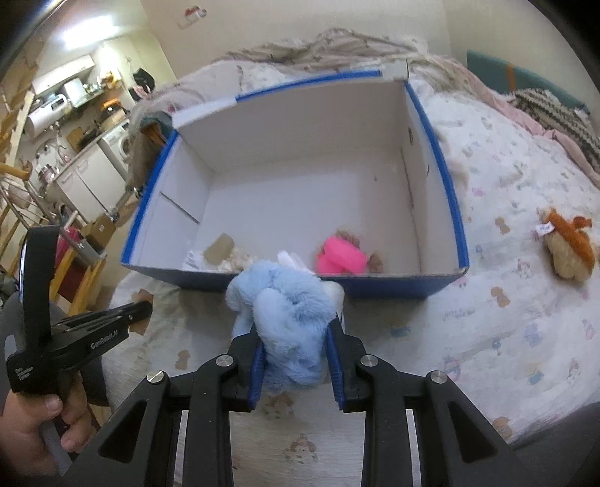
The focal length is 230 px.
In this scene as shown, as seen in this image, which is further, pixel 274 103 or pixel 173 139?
pixel 173 139

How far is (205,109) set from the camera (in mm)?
351

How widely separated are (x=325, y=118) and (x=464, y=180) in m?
0.20

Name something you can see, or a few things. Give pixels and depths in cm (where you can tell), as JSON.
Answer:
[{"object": "pink plush", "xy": [341, 258], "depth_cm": 22.4}, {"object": "light blue plush", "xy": [289, 318], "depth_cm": 10.5}, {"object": "patterned bedspread", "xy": [506, 299]}]

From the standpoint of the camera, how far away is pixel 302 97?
235 millimetres

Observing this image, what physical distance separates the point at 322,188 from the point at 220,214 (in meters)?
0.16

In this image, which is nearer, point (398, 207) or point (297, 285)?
point (297, 285)

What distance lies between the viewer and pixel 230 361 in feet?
0.25

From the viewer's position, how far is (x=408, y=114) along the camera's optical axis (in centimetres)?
20.2

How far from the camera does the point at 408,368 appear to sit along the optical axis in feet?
0.58

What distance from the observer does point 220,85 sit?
0.69 meters

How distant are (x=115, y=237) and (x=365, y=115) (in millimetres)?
2227

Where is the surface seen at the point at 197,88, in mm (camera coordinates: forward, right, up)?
(549, -330, 564)

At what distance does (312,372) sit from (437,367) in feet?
0.49

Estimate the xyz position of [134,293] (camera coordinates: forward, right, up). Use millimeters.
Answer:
(328, -287, -59)

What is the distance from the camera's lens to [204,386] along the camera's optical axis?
0.06 meters

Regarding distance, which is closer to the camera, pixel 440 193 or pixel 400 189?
pixel 440 193

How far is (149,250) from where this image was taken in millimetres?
256
